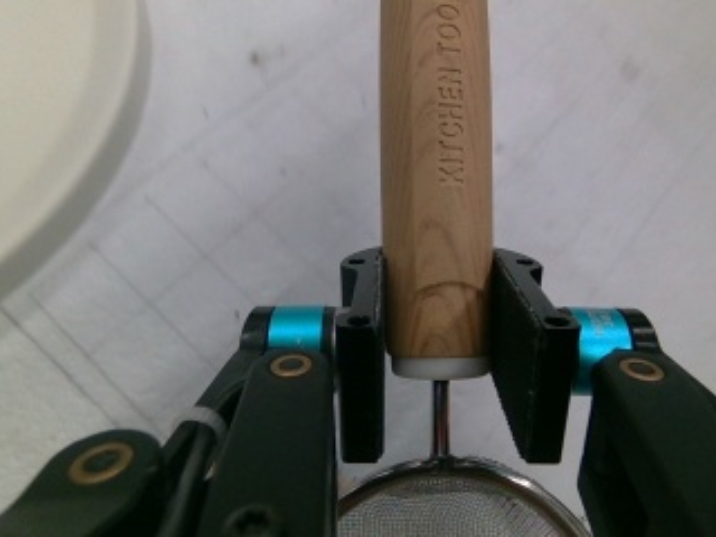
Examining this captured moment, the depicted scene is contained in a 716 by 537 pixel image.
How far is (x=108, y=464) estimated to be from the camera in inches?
2.18

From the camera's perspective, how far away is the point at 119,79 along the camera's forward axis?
149 millimetres

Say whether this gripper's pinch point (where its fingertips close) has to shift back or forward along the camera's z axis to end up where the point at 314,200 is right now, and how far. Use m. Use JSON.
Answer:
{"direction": "forward", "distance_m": 0.042}

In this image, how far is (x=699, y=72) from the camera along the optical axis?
0.643 ft

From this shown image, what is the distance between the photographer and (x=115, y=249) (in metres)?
0.142

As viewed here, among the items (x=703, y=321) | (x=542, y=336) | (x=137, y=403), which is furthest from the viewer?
(x=703, y=321)

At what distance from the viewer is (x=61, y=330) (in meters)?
0.134

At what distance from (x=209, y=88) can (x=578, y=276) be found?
0.450ft

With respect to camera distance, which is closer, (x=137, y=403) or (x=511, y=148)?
(x=137, y=403)

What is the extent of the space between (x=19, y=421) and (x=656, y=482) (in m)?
0.140

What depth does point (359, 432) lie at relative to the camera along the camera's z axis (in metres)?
0.075

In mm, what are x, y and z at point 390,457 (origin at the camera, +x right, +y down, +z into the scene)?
(9, 50, 129)

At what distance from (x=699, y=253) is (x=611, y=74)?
79 mm

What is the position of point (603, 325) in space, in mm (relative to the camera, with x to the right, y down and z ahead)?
(40, 9, 77)

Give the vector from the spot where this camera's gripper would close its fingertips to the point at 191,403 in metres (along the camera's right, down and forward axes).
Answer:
(-0.061, 0.028, 0.019)

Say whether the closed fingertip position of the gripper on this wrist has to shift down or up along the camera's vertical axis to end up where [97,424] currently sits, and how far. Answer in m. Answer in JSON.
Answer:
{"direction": "down", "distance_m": 0.032}

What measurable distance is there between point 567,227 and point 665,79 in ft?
0.293

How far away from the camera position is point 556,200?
6.55 inches

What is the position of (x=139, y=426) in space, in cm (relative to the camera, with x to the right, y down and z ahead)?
(-5.6, 4.1, 12.9)

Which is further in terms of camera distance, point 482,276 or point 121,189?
point 121,189

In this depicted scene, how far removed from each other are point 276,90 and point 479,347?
0.118 m

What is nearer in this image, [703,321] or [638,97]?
[703,321]

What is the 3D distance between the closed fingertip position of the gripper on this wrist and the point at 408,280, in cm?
2.3

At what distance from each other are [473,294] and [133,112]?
0.397 ft

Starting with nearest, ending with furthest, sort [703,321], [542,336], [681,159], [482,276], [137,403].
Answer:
1. [542,336]
2. [482,276]
3. [137,403]
4. [703,321]
5. [681,159]

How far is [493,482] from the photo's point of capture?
0.083 m

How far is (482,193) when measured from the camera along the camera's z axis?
95mm
